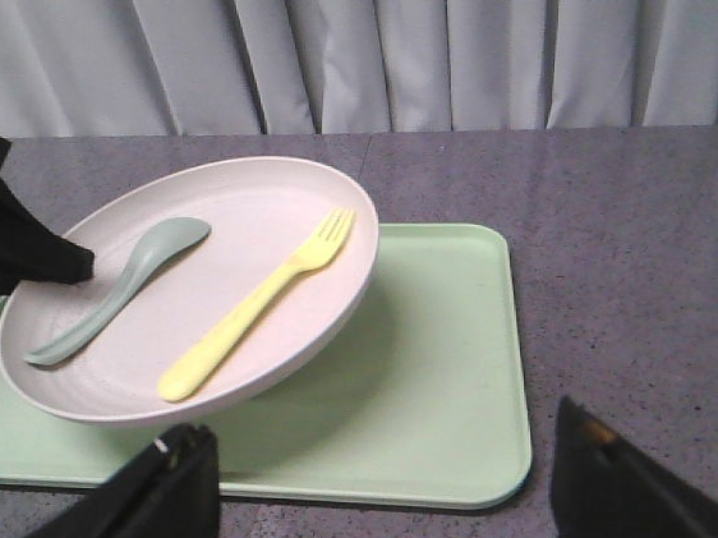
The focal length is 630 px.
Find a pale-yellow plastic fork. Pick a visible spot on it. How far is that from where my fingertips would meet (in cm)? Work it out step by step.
Where the fingertips would meet: pixel (383, 464), depth ≈ 11.7 cm
Pale-yellow plastic fork: pixel (202, 358), depth ≈ 34.7 cm
Ahead = object depth - fingertip depth = 34.7 - 11.7 = 23.0 cm
Right of the fingertips ≈ -9.4 cm
Down from the fingertips ≈ 0.5 cm
Straight-line distance = sqrt(ahead^2 + right^2 + down^2) = sqrt(23.0^2 + (-9.4)^2 + 0.5^2) = 24.9 cm
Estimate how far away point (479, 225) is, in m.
0.51
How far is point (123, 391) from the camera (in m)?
0.35
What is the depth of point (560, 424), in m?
0.11
